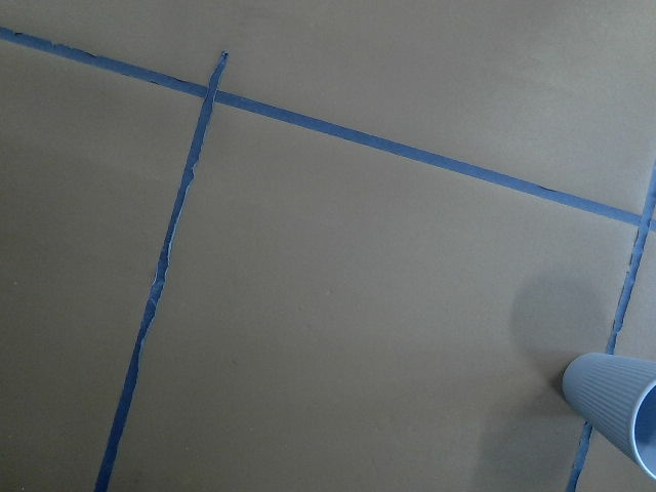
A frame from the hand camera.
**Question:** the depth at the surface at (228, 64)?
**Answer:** The surface at (228, 64) sits about 40.2 centimeters away.

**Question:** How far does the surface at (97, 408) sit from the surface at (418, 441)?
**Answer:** Looks like 27.4 centimeters.

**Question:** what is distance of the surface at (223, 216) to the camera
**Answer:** 40.2 centimeters or so.

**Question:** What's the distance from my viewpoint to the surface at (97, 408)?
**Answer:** It's 39.6 centimeters away.

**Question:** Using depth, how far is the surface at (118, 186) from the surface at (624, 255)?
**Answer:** approx 44.7 centimeters

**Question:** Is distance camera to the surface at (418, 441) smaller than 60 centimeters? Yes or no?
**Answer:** Yes

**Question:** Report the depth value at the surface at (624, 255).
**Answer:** Close to 42.9 centimeters.

